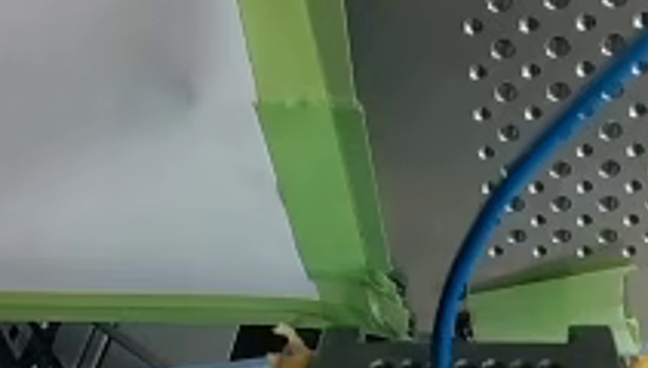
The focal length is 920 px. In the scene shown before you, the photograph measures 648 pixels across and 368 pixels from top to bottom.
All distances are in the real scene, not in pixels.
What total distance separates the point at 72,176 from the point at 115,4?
103 millimetres

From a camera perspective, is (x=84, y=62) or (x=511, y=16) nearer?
(x=511, y=16)

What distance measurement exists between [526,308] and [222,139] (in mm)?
159

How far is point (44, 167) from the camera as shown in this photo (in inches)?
17.25

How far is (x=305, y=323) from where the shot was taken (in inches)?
19.12

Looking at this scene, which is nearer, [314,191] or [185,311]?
[314,191]

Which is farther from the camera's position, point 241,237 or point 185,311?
point 185,311

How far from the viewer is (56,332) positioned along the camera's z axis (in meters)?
1.081

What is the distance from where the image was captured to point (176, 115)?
39.6 centimetres

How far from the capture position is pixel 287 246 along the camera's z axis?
17.40 inches

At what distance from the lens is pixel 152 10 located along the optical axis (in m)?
0.362

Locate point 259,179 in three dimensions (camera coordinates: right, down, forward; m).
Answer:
(-0.028, -0.002, 0.412)

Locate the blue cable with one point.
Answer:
(594,96)

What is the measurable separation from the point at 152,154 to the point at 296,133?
69 mm

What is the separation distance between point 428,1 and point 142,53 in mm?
116

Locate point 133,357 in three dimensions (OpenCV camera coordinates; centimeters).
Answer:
(-21.2, 19.5, 106.3)

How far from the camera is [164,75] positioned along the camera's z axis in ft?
1.256

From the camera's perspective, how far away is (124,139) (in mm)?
413
